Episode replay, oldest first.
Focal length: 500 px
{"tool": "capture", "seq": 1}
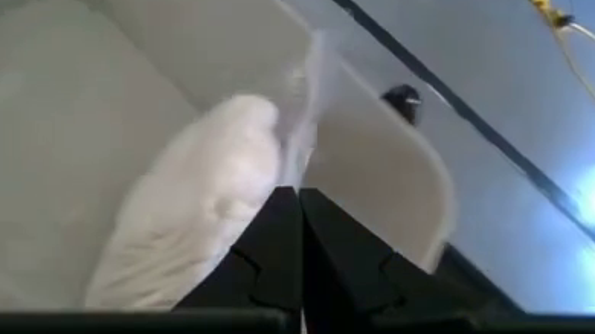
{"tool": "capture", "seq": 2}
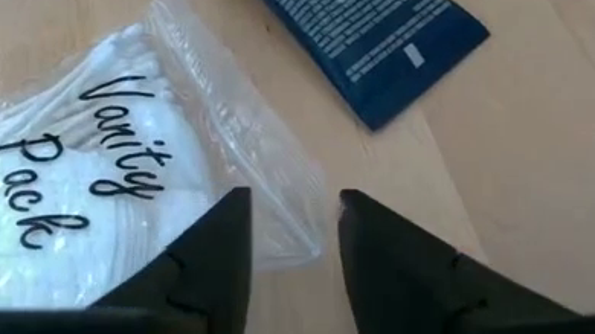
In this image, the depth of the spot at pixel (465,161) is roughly one hundred twenty-nine millimetres.
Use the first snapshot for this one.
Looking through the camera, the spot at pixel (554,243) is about one thousand seven hundred twenty-five millimetres away.
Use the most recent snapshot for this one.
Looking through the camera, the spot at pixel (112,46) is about one hundred fifty millimetres away.
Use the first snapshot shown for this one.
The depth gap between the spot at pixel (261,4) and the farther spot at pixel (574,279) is one thousand five hundred twenty-four millimetres.
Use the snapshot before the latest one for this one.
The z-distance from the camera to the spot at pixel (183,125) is two hundred twenty-eight millimetres.
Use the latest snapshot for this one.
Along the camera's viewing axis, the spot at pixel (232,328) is seventy-seven millimetres out.
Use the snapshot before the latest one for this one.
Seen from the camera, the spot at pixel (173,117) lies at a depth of two hundred twenty-seven millimetres.
